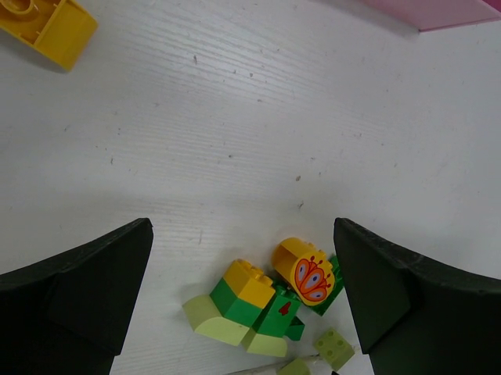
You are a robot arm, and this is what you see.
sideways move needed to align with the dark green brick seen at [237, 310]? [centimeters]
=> Left: 0.6cm.
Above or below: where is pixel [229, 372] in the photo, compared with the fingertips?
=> Below.
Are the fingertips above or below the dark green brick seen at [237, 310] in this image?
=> Above.
